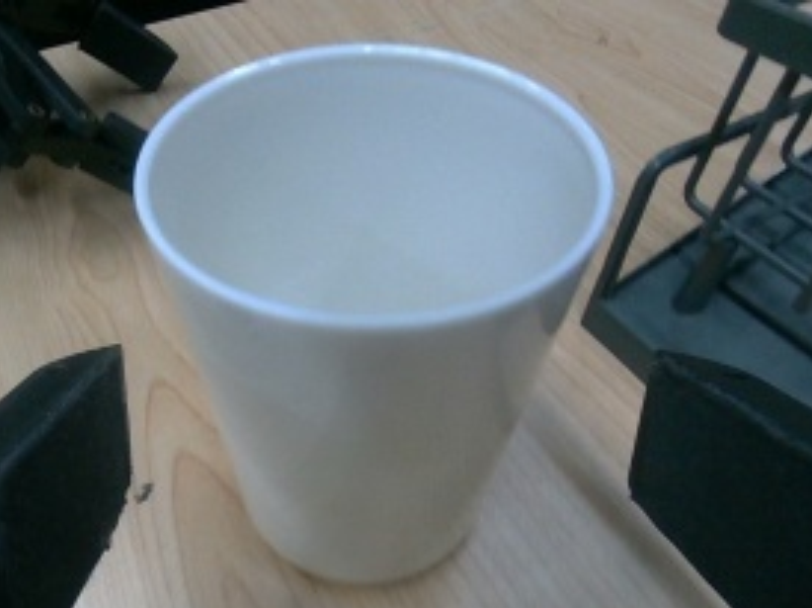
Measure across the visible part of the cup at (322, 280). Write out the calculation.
True size ≈ 7.0 cm
Endpoints: (134, 195), (536, 378)
Apparent size = √((536 − 134)² + (378 − 195)²) = 442 px
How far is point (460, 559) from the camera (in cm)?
16.3
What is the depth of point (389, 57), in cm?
12.3
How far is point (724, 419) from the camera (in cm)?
7.6
